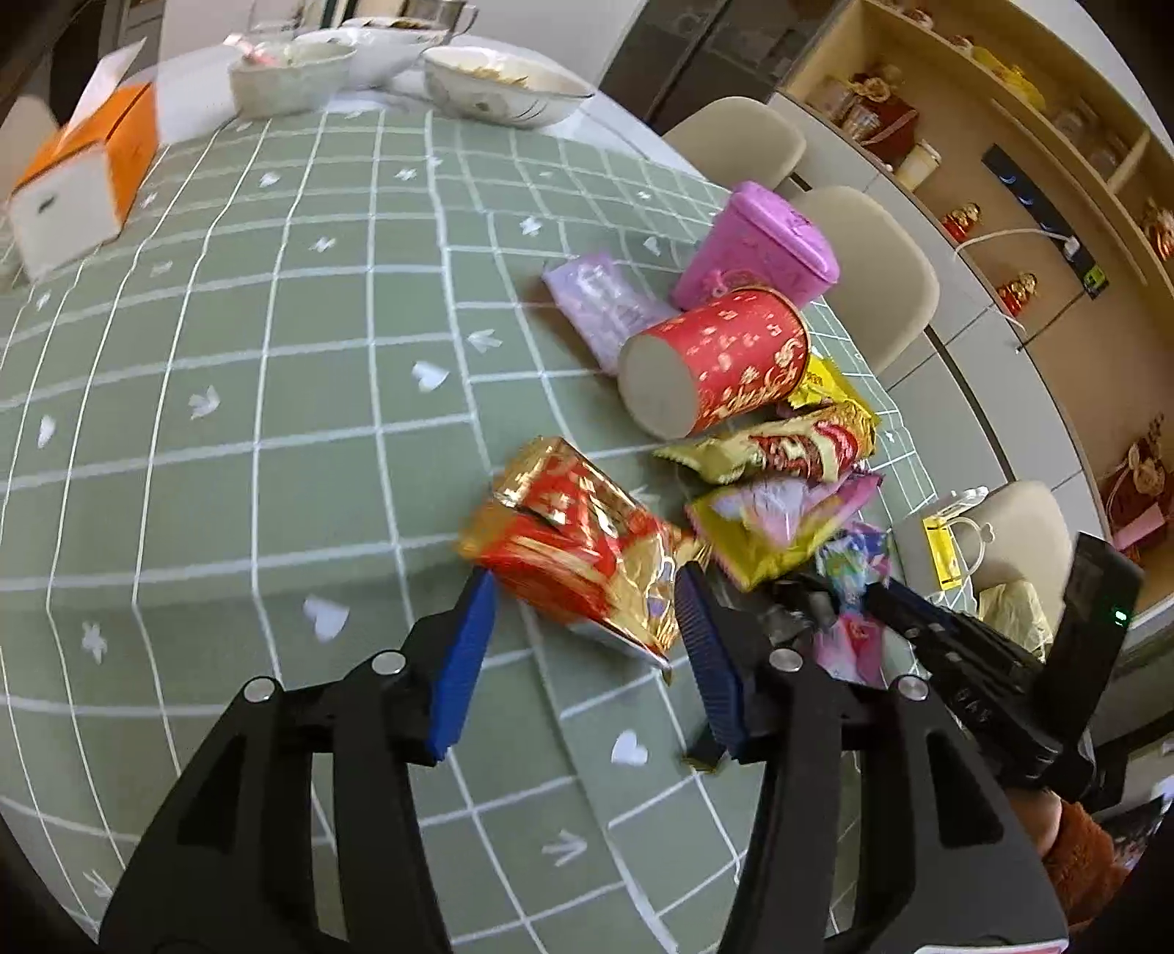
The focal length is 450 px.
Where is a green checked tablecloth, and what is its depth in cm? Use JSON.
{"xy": [257, 412], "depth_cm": 14.1}
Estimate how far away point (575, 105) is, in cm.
31.9
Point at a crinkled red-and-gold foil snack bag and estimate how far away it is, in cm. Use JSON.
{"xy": [580, 566], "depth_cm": 13.7}
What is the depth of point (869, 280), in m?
0.717
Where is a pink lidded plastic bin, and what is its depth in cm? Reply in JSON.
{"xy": [756, 250], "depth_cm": 22.6}
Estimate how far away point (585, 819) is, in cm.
12.3
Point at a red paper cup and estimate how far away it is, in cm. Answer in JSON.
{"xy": [716, 360], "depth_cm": 18.2}
